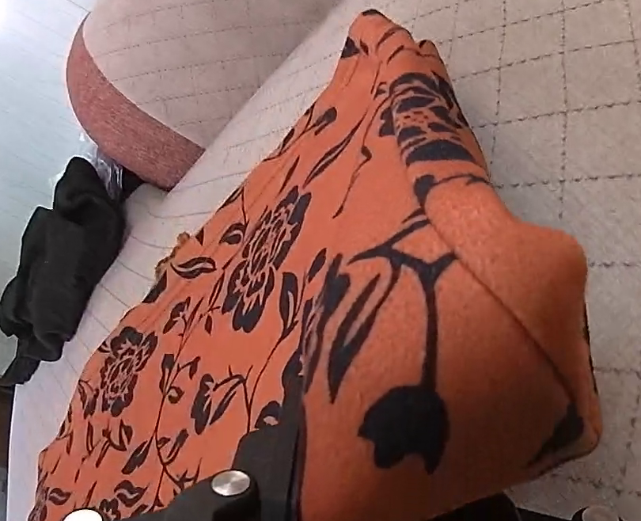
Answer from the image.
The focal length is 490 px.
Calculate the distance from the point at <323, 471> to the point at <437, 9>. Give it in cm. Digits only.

28.5

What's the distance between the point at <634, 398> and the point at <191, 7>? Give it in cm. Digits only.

48.0

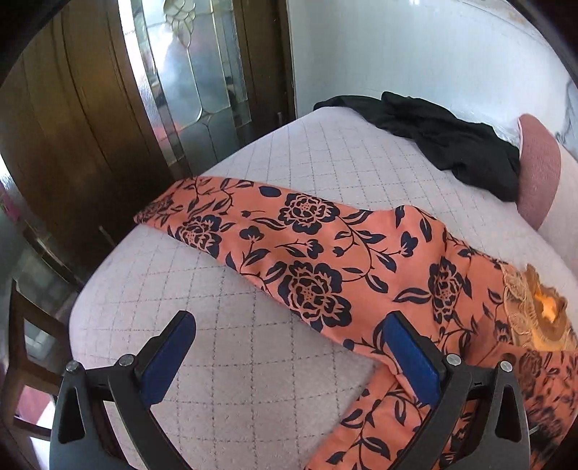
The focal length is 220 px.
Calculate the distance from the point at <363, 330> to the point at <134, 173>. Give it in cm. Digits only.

63.0

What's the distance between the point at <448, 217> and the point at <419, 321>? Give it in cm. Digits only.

18.0

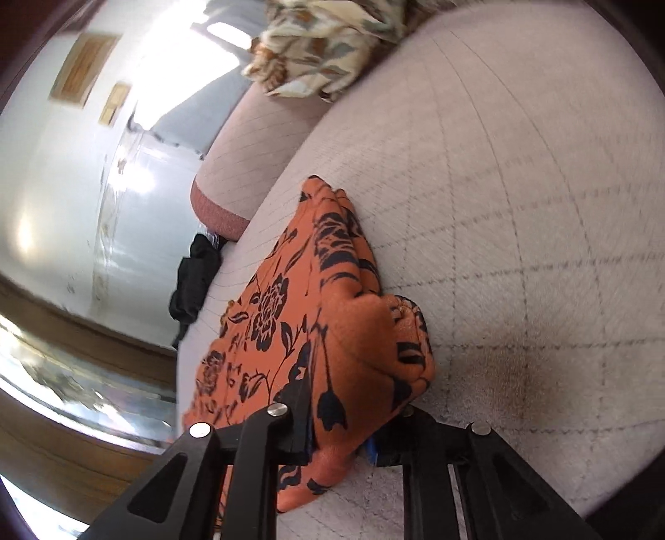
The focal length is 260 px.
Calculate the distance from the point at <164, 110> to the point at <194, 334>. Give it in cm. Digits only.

69.8

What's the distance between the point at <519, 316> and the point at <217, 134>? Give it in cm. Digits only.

82.3

